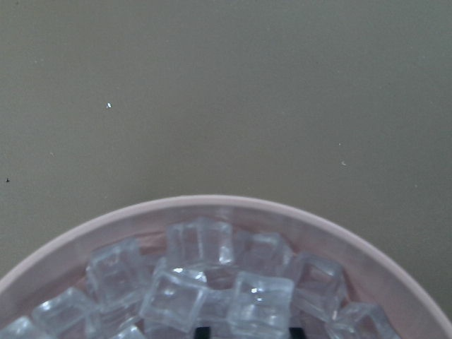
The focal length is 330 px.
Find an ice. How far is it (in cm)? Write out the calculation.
Pixel: (258, 312)
Edges: (231, 303), (289, 310)
Apparent span = √((289 − 231)² + (310 − 303)²) = 58 px
Physical span ≈ 2.8 cm
Depth = focal length × physical span / apparent span = 330 × 2.8 / 58 = 15.9 cm
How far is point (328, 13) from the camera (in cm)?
22.7
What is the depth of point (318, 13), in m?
0.227
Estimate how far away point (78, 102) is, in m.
0.218
